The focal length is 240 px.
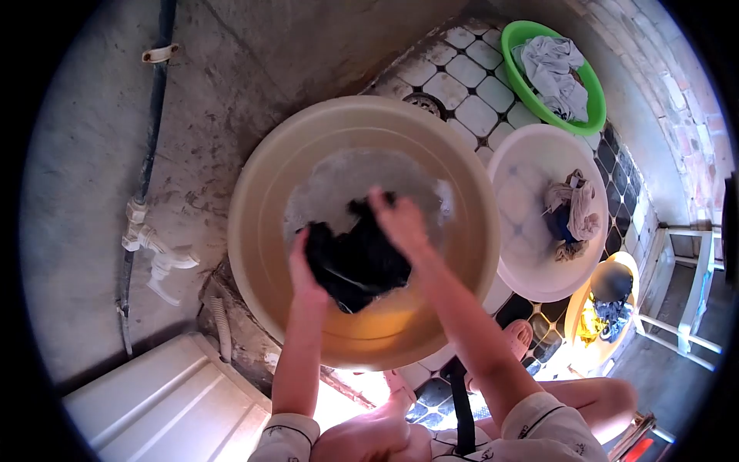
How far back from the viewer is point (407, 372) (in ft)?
1.71

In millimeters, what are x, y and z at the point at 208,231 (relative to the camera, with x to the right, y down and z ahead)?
(-350, 1, 387)

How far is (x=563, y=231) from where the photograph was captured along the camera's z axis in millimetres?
422

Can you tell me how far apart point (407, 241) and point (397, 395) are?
379 mm

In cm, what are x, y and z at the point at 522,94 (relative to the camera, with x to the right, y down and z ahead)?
(33.8, -32.5, 41.7)

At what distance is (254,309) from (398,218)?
29.4cm

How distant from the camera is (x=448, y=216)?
1.426ft

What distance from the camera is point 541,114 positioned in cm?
41.1

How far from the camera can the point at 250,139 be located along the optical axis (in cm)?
32.9

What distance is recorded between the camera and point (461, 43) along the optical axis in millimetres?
475

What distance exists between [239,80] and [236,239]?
258 millimetres

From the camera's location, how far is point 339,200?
46.2 cm

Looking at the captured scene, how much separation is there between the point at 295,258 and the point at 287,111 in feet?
0.84

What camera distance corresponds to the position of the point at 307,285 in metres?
0.32

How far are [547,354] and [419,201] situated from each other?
598mm

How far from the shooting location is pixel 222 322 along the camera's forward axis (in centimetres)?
47.7

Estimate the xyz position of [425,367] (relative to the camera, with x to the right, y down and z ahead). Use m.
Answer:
(0.113, 0.343, 0.513)
